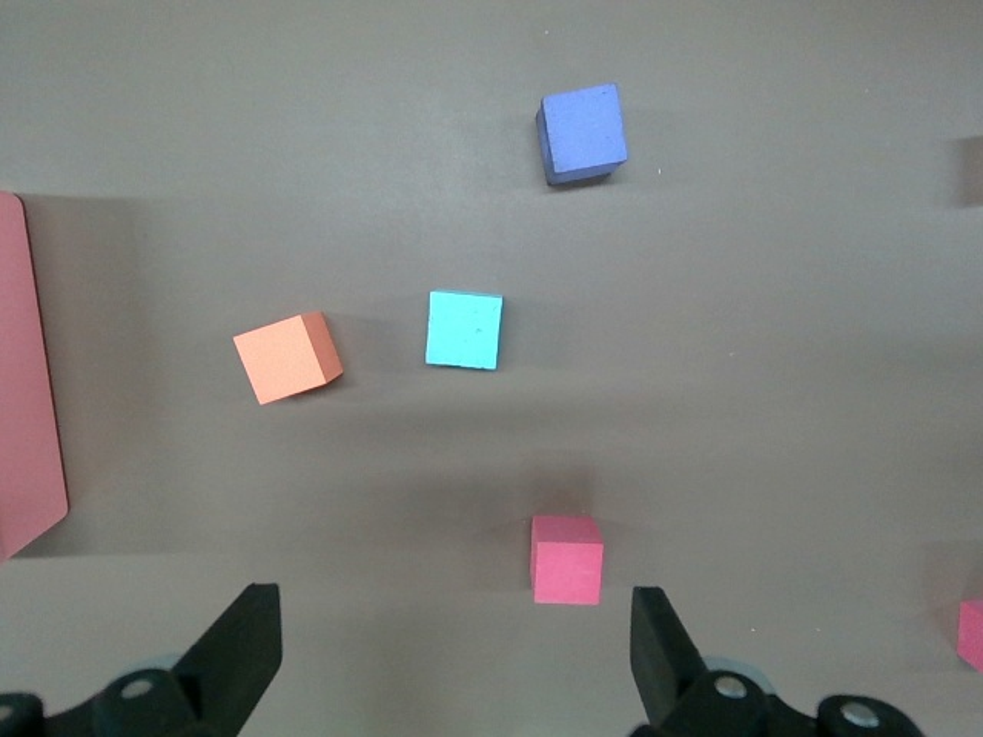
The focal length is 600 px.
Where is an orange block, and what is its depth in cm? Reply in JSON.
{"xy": [287, 356], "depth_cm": 48.3}
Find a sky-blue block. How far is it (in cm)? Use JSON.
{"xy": [466, 321], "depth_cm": 48.3}
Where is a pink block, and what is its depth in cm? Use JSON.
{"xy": [569, 545], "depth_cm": 51.8}
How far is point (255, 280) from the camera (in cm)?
53.4
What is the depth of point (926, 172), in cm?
52.6
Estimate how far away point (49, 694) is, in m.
0.601
